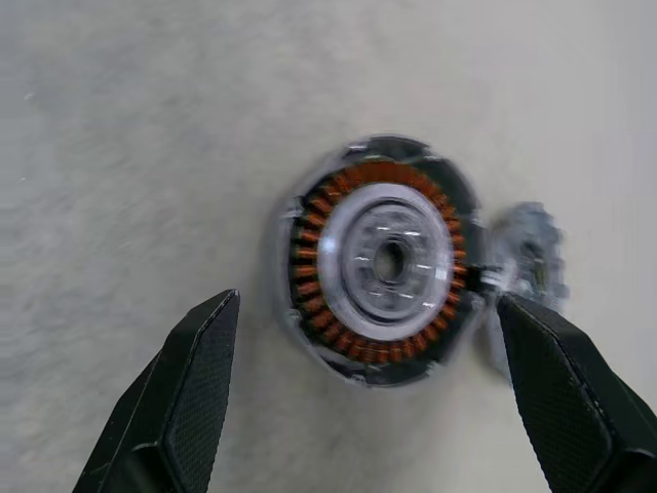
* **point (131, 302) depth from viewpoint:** 11.4 cm.
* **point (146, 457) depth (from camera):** 6.0 cm.
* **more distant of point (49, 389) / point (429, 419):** Point (429, 419).
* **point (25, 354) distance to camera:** 10.2 cm.
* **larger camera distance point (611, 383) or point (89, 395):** Point (89, 395).
